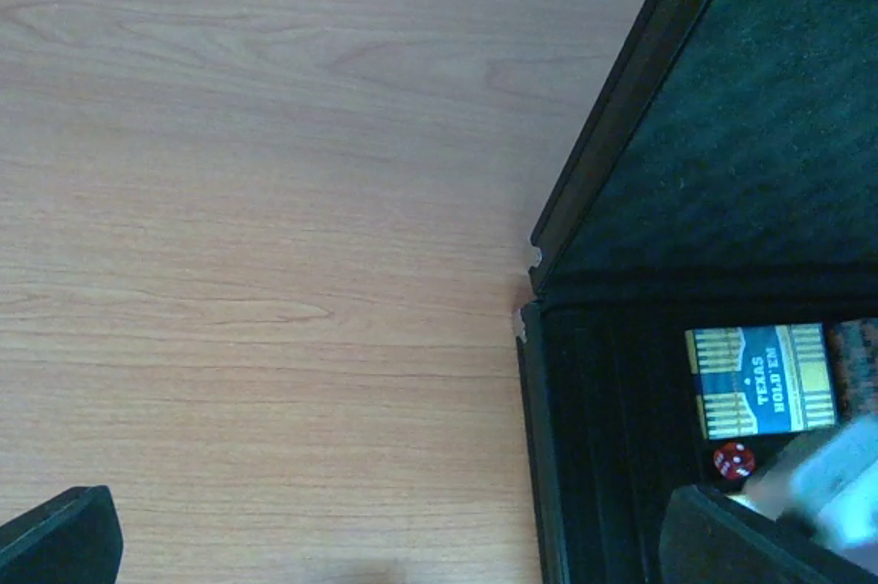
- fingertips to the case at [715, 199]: 10.7 inches
